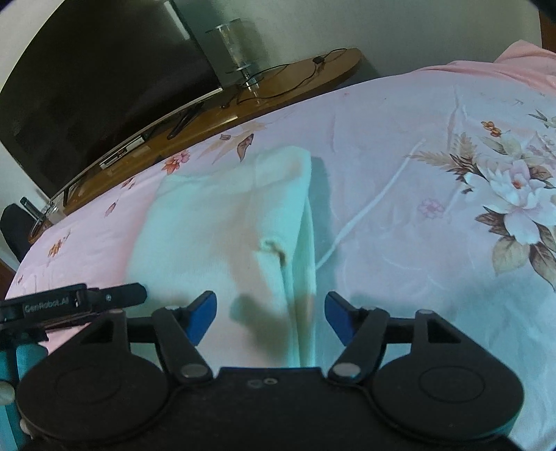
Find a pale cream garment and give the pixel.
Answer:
[215, 229]

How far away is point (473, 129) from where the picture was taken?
218mm

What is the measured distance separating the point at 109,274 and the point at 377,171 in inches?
14.30

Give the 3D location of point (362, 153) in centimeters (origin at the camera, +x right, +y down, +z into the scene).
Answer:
(10.4, -9.3, 26.7)

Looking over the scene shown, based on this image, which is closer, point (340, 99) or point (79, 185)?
point (340, 99)

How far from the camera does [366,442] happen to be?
3.4 centimetres

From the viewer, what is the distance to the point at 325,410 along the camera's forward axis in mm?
44

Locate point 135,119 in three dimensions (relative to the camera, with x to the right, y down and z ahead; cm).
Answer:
(-51.8, -45.0, 82.2)

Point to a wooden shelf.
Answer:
(284, 79)

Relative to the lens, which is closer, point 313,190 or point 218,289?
point 218,289

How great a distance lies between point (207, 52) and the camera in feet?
2.462

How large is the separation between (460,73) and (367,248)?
0.416 m

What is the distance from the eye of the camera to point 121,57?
62.0 cm

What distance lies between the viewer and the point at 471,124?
0.734 ft

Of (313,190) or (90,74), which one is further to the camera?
(90,74)

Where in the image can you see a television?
(87, 87)

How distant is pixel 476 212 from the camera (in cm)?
16.9

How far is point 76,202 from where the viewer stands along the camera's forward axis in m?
0.937

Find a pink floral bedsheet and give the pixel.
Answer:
[417, 173]

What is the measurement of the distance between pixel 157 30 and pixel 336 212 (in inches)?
32.78

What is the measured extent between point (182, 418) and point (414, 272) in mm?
179
